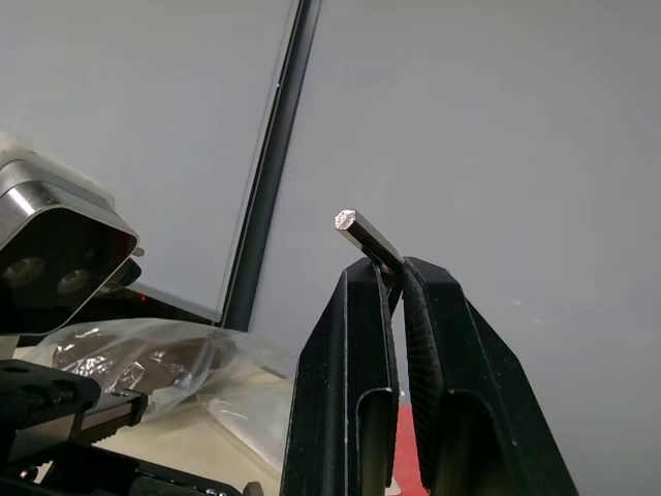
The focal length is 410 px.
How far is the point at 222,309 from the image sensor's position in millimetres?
914

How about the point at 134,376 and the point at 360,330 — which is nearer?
the point at 360,330

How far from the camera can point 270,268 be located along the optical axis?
2.937ft

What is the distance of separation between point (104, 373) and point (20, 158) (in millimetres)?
401

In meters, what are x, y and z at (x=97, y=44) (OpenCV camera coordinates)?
(-0.466, -0.415, 0.824)

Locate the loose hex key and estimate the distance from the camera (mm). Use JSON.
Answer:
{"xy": [368, 235], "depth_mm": 93}

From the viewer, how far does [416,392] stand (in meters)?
0.07

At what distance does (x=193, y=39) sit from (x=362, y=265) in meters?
0.89

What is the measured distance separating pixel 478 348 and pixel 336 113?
2.631 ft

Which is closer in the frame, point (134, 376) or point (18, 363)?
point (18, 363)

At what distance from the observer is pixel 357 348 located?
0.07m

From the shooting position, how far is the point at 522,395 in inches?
2.40

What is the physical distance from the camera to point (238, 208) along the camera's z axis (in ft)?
2.91

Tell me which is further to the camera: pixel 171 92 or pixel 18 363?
pixel 171 92

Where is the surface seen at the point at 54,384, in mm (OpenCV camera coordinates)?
(-79, 40, 118)

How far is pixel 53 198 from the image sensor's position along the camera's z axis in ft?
0.30

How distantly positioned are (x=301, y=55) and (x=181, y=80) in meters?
0.25

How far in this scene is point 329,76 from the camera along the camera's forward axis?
81.9 cm
